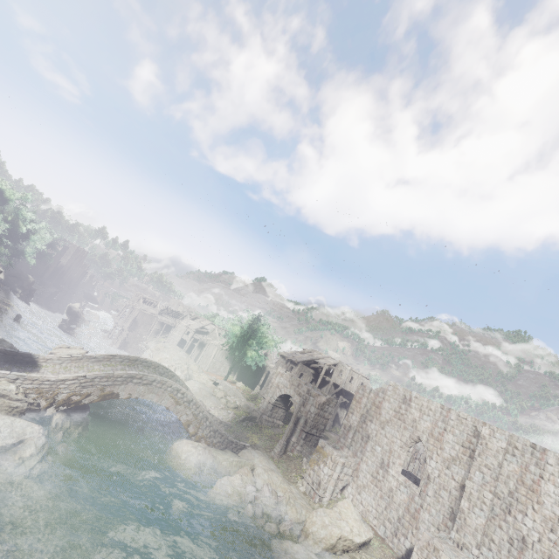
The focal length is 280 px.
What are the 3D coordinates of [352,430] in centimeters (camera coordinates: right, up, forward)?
(620, -1280, 2375)

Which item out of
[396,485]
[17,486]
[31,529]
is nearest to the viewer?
[31,529]

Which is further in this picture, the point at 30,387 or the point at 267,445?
the point at 267,445

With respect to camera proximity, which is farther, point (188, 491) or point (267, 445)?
point (267, 445)

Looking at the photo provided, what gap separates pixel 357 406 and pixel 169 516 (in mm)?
15925

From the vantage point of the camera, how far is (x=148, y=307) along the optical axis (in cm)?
7750

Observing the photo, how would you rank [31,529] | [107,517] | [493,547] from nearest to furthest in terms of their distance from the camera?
[31,529] → [107,517] → [493,547]

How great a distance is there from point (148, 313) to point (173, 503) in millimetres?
66719

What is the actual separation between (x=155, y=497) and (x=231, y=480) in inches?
206

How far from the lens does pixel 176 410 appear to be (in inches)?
819

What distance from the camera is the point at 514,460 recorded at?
1603 cm

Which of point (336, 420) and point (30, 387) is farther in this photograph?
point (336, 420)

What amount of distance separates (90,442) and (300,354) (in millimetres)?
31570

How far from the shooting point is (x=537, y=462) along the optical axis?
15352mm

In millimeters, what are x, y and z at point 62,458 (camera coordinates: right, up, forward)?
(-11830, -9783, 15234)

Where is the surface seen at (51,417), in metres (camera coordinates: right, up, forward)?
(-13.71, -8.34, 16.84)

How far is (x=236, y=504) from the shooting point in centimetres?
1806

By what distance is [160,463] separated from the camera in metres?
19.2

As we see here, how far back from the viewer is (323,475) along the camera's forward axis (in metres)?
21.1

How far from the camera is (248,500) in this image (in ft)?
61.2

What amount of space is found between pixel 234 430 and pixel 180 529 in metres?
13.6

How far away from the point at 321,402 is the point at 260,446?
23.2 feet

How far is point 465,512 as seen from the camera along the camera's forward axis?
52.9 ft
